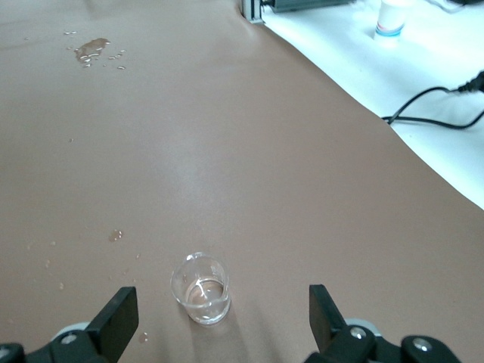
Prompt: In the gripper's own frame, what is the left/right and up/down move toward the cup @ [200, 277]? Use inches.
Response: It's 1.3 in to the left and 2.3 in down in the gripper's frame.

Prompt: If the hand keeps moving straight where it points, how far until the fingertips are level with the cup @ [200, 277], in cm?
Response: 14.4 cm from the fingertips.

